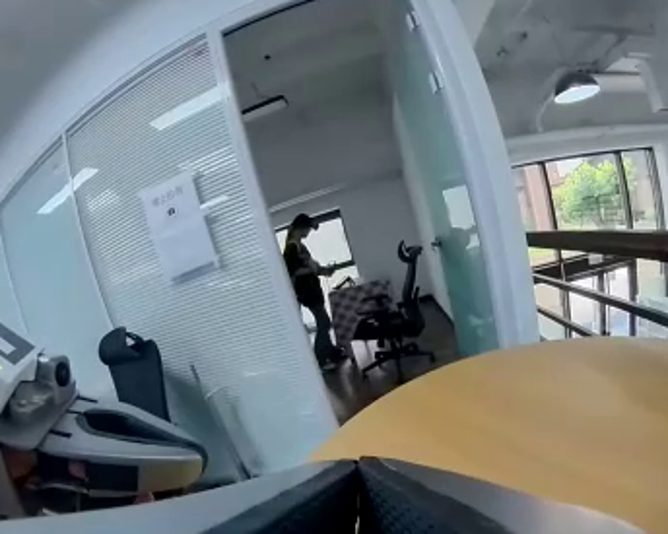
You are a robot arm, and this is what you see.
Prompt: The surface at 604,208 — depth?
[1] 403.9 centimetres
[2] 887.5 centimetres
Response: 1

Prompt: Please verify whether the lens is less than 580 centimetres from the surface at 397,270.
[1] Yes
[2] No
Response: 1

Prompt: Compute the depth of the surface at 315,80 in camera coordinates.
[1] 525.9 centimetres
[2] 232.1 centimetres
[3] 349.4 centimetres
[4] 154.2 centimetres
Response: 3

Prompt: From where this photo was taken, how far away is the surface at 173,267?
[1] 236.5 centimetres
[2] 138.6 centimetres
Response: 2

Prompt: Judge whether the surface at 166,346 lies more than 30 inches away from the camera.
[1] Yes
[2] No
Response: 1

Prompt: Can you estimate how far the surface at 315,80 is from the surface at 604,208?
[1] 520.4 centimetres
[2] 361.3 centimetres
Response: 1

